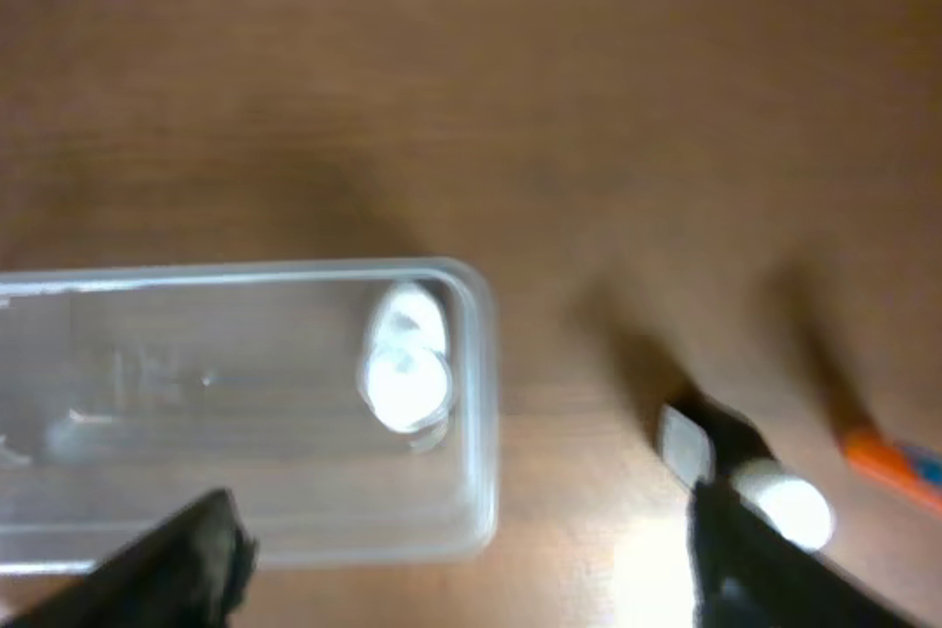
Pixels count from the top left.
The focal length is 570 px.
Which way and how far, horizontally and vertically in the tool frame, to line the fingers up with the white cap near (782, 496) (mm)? right by 145 / down by 100
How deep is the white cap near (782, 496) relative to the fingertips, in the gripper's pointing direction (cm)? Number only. 11.5
